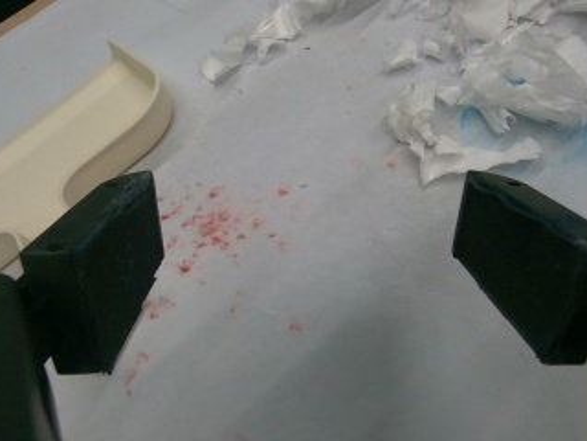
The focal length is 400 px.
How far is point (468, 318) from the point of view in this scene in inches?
4.83

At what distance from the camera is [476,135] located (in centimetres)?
15.9

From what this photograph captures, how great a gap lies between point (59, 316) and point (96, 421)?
0.085 meters

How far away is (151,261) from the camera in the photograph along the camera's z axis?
0.097 metres

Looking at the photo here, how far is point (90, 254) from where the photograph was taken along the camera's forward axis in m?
0.070

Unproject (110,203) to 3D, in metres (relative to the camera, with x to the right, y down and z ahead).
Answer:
(-0.039, -0.004, 0.084)

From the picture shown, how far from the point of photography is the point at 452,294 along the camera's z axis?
128mm

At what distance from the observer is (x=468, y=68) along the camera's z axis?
0.534 ft

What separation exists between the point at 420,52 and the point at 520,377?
150 millimetres

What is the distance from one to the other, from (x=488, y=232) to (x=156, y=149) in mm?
166

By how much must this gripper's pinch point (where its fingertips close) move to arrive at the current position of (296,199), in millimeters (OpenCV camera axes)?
(-2, -4, 56)

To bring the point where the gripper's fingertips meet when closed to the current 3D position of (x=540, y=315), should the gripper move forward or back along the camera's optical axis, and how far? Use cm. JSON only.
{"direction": "back", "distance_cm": 3.1}

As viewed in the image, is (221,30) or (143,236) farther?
(221,30)

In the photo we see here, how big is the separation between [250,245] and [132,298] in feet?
0.242

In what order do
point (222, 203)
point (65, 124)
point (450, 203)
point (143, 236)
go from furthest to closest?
point (65, 124) → point (222, 203) → point (450, 203) → point (143, 236)

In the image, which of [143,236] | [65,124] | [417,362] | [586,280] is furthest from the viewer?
[65,124]

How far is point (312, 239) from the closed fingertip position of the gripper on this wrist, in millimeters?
46

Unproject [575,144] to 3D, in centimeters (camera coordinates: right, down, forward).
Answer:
(10.3, -2.8, 14.6)

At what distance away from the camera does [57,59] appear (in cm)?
29.0

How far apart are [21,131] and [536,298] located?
283 mm

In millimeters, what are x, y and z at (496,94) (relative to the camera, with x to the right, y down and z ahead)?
(81, -50, 160)

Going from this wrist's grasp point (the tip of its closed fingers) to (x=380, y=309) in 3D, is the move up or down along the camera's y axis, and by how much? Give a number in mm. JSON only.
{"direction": "down", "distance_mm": 34}

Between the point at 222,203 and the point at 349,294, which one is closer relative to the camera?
the point at 349,294

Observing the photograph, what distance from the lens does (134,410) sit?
0.435 ft

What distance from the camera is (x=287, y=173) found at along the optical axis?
173mm

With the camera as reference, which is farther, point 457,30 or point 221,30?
point 221,30

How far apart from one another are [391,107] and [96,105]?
17.4 cm
